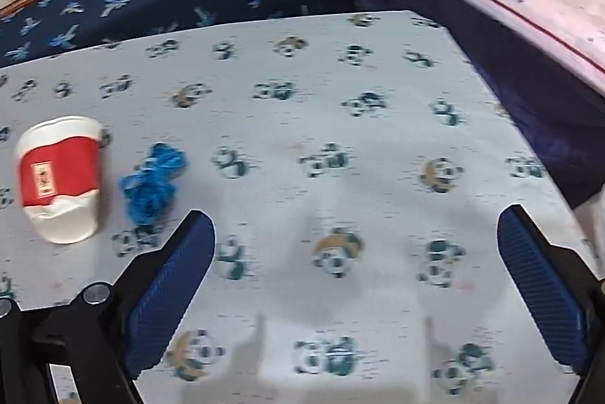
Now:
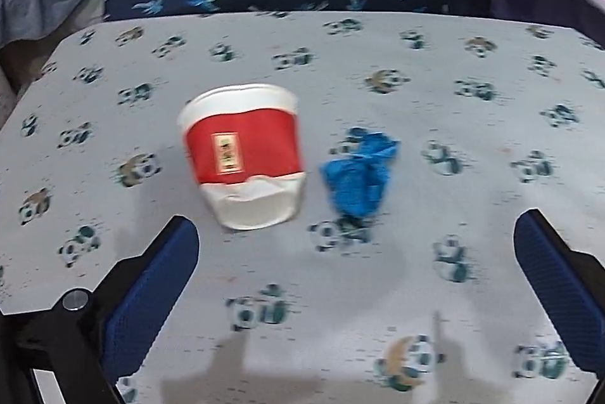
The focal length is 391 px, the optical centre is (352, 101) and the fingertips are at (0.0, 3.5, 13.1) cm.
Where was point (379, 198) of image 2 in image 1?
[164, 205]
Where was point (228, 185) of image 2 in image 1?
[44, 206]
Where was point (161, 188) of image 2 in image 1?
[14, 216]
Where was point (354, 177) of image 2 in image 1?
[142, 189]
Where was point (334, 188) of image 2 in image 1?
[129, 200]
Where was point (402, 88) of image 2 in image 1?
[203, 100]
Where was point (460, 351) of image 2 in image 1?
[237, 345]
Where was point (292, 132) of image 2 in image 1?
[95, 155]
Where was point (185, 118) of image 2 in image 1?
[18, 154]
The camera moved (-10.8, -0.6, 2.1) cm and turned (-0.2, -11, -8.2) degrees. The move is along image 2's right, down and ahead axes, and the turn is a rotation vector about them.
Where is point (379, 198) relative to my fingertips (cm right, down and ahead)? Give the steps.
In image 1: (164, 205)
Lens distortion: too large to triangulate
Depth ≈ 24.0 cm
Right of the camera ≈ 1.7 cm
Down from the camera ≈ 6.1 cm
Offset = (right, down, depth) - fingertips = (1.7, 6.1, 24.0) - (0.0, 3.5, 13.1) = (1.7, 2.6, 10.9) cm
Would closing now pinch that exact spot? no
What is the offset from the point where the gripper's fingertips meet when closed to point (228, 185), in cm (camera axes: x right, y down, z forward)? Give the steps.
In image 1: (44, 206)
Lens distortion: too large to triangulate
Depth ≈ 21.7 cm
Right of the camera ≈ -7.3 cm
Down from the camera ≈ 4.9 cm
Offset = (right, down, depth) - fingertips = (-7.3, 4.9, 21.7) - (0.0, 3.5, 13.1) = (-7.3, 1.4, 8.6) cm
Would closing now pinch that exact spot? no
